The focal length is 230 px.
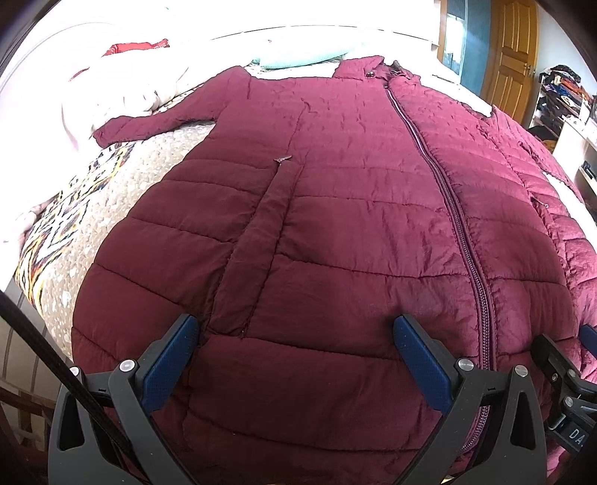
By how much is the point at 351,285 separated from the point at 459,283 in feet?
0.233

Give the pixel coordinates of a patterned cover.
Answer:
(75, 208)

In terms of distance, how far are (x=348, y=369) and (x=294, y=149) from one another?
186mm

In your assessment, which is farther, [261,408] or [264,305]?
[264,305]

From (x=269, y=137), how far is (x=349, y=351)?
8.01 inches

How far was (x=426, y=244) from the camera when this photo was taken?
5.20 inches

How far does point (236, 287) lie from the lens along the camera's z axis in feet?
0.383

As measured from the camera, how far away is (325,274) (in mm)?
122

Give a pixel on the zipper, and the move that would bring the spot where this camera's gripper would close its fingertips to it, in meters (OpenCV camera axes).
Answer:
[459, 223], offset (0.121, -0.053, 0.008)

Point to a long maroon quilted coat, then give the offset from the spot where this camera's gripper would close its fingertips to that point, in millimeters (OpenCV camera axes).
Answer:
[335,208], offset (26, -62, 20)

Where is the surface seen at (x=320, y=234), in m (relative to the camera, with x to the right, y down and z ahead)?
(0.014, -0.008, 0.137)

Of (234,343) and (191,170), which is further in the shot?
(191,170)

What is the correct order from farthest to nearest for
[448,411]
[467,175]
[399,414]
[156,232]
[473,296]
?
[467,175] > [156,232] > [473,296] > [399,414] > [448,411]

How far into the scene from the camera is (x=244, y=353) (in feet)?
0.321

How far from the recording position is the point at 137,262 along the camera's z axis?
12.4cm

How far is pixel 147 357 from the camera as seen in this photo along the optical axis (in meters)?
0.066

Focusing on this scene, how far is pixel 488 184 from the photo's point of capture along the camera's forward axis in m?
0.164

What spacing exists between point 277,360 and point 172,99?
0.879 m

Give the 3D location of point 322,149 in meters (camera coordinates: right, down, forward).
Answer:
(0.025, -0.093, 0.199)

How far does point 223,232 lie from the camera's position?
138mm
